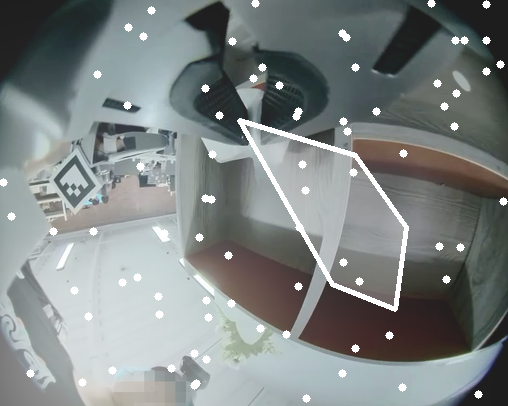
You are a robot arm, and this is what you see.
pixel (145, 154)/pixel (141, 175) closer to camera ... pixel (145, 154)
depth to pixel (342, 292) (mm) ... 152
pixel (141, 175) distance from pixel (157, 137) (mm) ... 4459
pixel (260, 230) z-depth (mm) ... 264
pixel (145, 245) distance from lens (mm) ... 2603
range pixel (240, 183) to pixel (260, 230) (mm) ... 115
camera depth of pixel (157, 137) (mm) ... 164
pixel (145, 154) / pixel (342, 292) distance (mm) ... 2154
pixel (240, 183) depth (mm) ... 281
